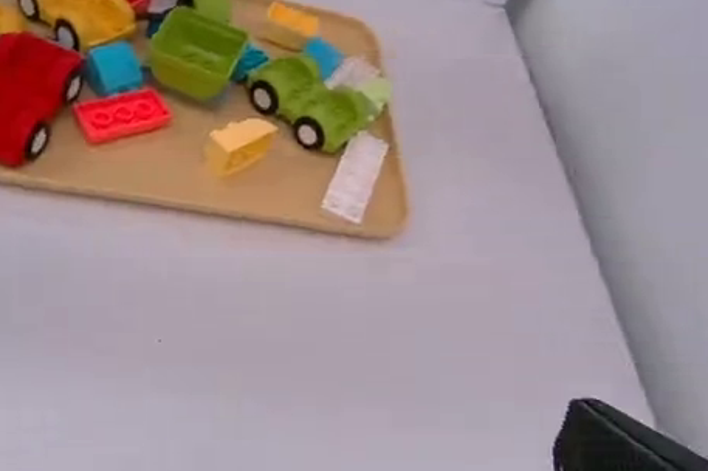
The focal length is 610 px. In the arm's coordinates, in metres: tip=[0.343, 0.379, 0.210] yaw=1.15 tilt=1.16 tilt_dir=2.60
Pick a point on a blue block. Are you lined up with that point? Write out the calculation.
Blue block: at (113, 67)
Spot straight below the gripper: below the image
Gap right in the image ≈ -0.063 m
Gap up in the image ≈ 0.337 m
Image right, in the arm's axes = (cos(yaw), sin(yaw)) = (cos(1.15), sin(1.15)) = (0.408, 0.913)
Image up, in the arm's axes = (-sin(yaw), cos(yaw)) = (-0.913, 0.408)
Move = gap right · image right + gap up · image up = -0.063 · (0.408, 0.913) + 0.337 · (-0.913, 0.408) = (-0.333, 0.080) m
New position = tip + move = (0.343, 0.379) + (-0.333, 0.080) = (0.010, 0.459) m
Length of the move = √((-0.333)² + 0.080²) = 0.342 m
Lined up (within 0.02 m)? 0.342 ≥ 0.02, so no
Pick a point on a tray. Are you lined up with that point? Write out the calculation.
Tray: at (158, 168)
Spot straight below the gripper: below the image
Gap right in the image ≈ -0.018 m
Gap up in the image ≈ 0.270 m
Image right, in the arm's axes = (cos(yaw), sin(yaw)) = (cos(1.15), sin(1.15)) = (0.408, 0.913)
Image up, in the arm's axes = (-sin(yaw), cos(yaw)) = (-0.913, 0.408)
Move = gap right · image right + gap up · image up = -0.018 · (0.408, 0.913) + 0.270 · (-0.913, 0.408) = (-0.254, 0.094) m
New position = tip + move = (0.343, 0.379) + (-0.254, 0.094) = (0.089, 0.473) m
Length of the move = √((-0.254)² + 0.094²) = 0.271 m
Lined up (within 0.02 m)? 0.271 ≥ 0.02, so no
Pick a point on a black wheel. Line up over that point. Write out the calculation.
Black wheel: at (309, 134)
Spot straight below the gripper: below the image
Gap right in the image ≈ 0.092 m
Gap up in the image ≈ 0.321 m
Image right, in the arm's axes = (cos(yaw), sin(yaw)) = (cos(1.15), sin(1.15)) = (0.408, 0.913)
Image up, in the arm's axes = (-sin(yaw), cos(yaw)) = (-0.913, 0.408)
Move = gap right · image right + gap up · image up = 0.092 · (0.408, 0.913) + 0.321 · (-0.913, 0.408) = (-0.256, 0.215) m
New position = tip + move = (0.343, 0.379) + (-0.256, 0.215) = (0.087, 0.594) m
Length of the move = √((-0.256)² + 0.215²) = 0.334 m
Already lined up (within 0.02 m)? 0.334 ≥ 0.02, so no
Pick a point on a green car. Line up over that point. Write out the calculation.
Green car: at (288, 90)
Spot straight below the gripper: below the image
Gap right in the image ≈ 0.074 m
Gap up in the image ≈ 0.356 m
Image right, in the arm's axes = (cos(yaw), sin(yaw)) = (cos(1.15), sin(1.15)) = (0.408, 0.913)
Image up, in the arm's axes = (-sin(yaw), cos(yaw)) = (-0.913, 0.408)
Move = gap right · image right + gap up · image up = 0.074 · (0.408, 0.913) + 0.356 · (-0.913, 0.408) = (-0.295, 0.213) m
New position = tip + move = (0.343, 0.379) + (-0.295, 0.213) = (0.048, 0.592) m
Length of the move = √((-0.295)² + 0.213²) = 0.364 m
Already lined up (within 0.02 m)? 0.364 ≥ 0.02, so no
